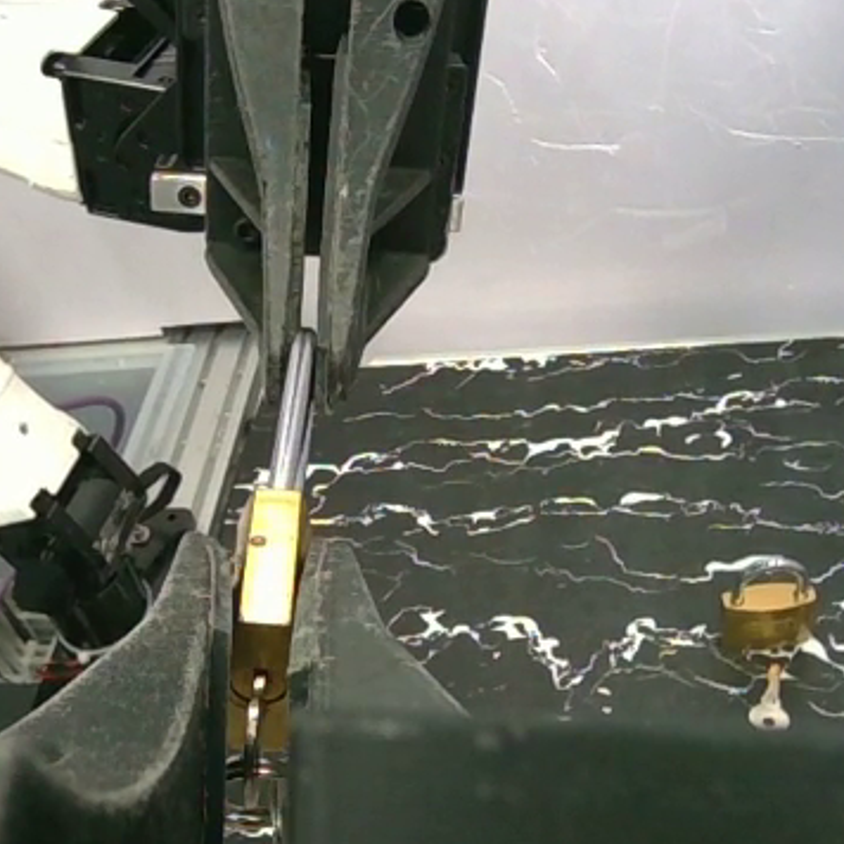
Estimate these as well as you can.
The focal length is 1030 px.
the small padlock at (x=771, y=600) depth value: 55 centimeters
the small padlock at (x=771, y=600) width, estimated: 5 centimeters
